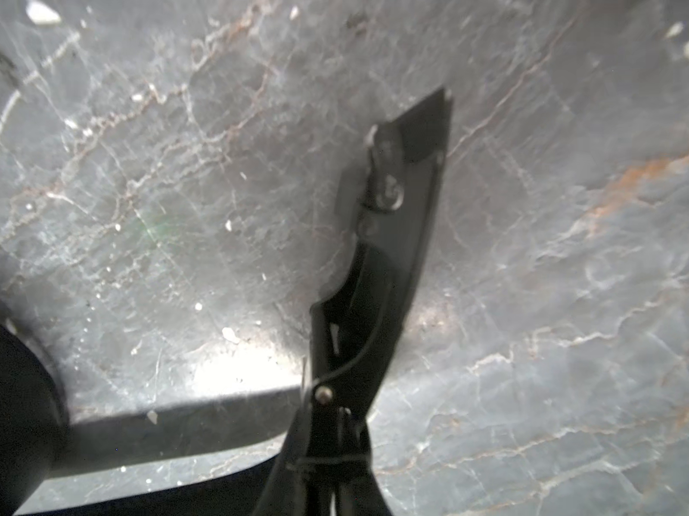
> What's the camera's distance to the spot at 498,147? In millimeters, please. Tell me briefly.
The distance from the camera to the spot at 498,147 is 87 millimeters.
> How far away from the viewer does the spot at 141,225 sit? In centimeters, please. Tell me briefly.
The estimated depth of the spot at 141,225 from the camera is 9.2 centimeters.
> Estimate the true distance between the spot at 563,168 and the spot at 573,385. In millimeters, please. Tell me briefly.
The spot at 573,385 lies at a distance from the spot at 563,168 of about 73 millimeters.
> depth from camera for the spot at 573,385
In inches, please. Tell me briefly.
The spot at 573,385 lies at roughly 4.3 inches from the camera.
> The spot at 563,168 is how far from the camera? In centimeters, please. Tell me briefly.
The spot at 563,168 appears at a camera distance of 8.9 centimeters.
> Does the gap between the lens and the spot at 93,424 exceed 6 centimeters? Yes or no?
Yes
